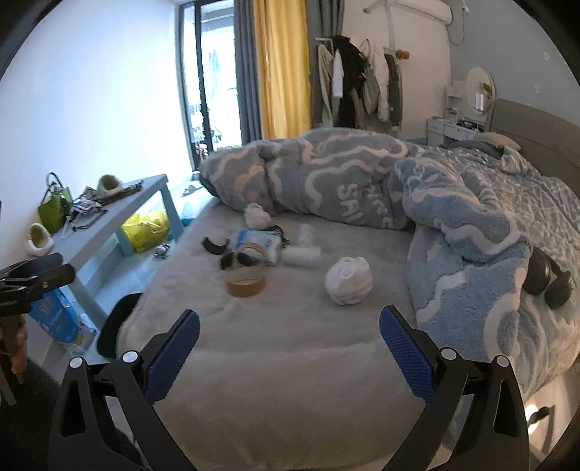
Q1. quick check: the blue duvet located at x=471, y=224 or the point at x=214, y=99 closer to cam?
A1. The blue duvet located at x=471, y=224 is nearer the lens.

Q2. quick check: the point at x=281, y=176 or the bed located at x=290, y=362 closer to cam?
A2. The bed located at x=290, y=362 is nearer the lens.

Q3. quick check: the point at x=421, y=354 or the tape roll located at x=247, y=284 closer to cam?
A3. The point at x=421, y=354 is nearer the lens.

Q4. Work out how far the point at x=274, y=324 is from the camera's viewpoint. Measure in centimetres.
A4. 25.9 cm from the camera.

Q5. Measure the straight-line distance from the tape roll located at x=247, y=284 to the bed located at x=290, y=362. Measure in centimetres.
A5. Somewhere around 11.8 cm.

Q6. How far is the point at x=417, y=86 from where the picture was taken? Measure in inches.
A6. Its depth is about 63.5 in.

